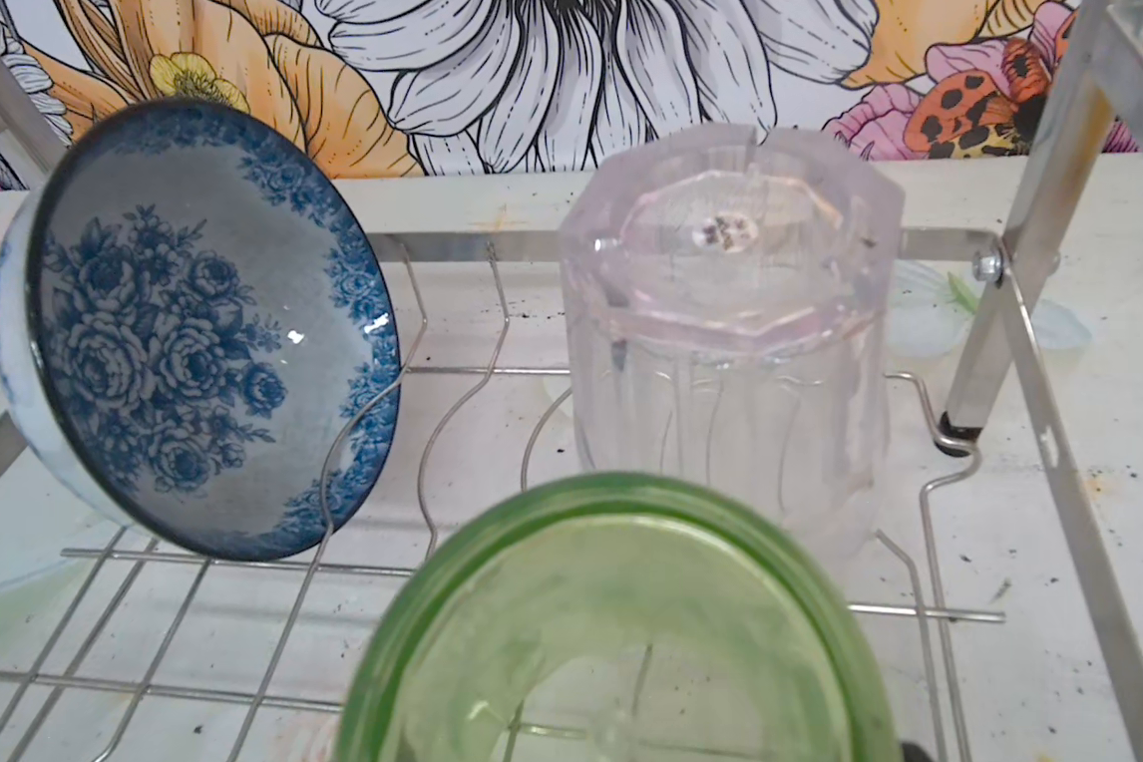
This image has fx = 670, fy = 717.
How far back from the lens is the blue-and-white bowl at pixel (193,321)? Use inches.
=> About 8.6 in.
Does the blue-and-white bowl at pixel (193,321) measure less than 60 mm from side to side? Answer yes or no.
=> No
